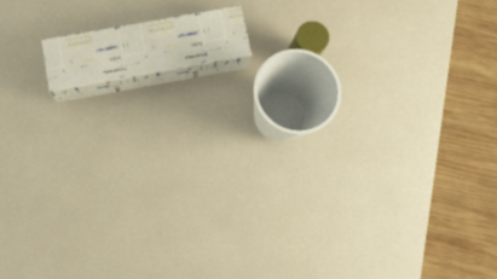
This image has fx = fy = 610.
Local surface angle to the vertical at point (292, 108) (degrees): 90
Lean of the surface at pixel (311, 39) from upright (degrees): 90
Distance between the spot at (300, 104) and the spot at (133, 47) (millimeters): 214
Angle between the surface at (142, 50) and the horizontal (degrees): 0
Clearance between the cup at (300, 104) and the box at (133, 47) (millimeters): 34
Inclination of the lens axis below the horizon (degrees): 77
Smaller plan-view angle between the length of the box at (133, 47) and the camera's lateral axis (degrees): 12
